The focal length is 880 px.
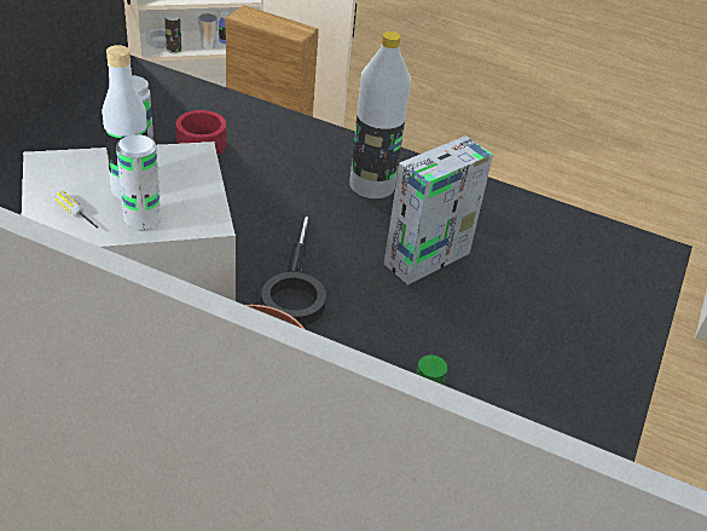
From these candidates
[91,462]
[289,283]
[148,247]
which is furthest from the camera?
[289,283]

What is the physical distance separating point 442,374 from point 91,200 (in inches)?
23.06

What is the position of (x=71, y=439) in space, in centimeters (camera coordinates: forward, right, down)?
(87.0, -27.7, 17.1)

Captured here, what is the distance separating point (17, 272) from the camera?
735 millimetres

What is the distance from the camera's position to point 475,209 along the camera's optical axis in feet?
4.918

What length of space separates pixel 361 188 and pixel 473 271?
0.907 feet

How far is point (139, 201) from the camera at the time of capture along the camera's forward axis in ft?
4.095

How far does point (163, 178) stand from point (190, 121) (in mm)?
392

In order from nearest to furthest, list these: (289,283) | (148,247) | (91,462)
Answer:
(91,462), (148,247), (289,283)

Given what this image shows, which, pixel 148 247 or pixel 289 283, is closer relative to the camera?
pixel 148 247

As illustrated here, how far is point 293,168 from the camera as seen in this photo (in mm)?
1717

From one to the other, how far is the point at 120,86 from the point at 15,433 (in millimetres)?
521

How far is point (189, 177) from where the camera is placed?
1.393 m

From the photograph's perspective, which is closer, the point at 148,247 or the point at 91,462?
the point at 91,462

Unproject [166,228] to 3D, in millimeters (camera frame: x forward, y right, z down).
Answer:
(1297, -273, -55)

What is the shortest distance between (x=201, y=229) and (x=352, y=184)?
0.449 m

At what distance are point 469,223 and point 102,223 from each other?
60.5 centimetres

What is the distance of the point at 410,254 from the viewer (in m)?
1.459

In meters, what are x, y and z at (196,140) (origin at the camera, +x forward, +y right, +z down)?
(1.687, -0.298, -0.236)

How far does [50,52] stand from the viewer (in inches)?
68.93

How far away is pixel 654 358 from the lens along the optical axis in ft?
4.659

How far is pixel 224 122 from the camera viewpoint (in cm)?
172.7
